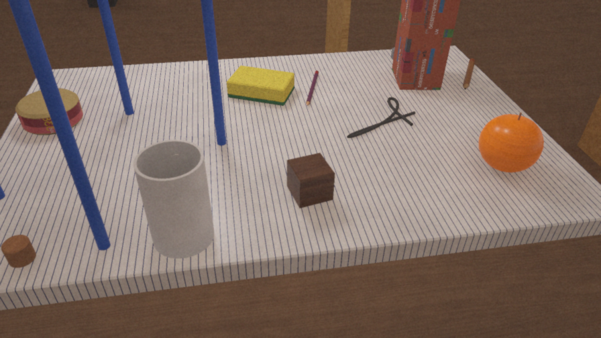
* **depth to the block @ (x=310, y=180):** 21.4 inches.
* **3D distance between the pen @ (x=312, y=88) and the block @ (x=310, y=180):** 11.3 inches.
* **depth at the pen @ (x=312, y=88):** 31.2 inches.
